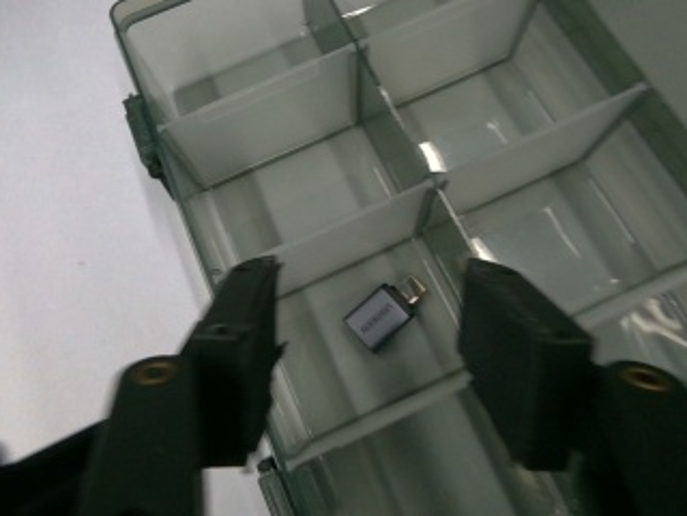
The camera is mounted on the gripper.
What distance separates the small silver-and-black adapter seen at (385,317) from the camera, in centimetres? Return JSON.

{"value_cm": 14.8}

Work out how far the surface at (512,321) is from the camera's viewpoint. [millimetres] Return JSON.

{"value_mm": 77}

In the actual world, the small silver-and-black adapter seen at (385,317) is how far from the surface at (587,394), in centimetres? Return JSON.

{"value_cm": 8.1}

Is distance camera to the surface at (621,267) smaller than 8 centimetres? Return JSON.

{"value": false}

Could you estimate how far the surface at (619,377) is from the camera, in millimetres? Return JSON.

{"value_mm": 65}

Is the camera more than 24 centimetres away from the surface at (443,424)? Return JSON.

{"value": false}

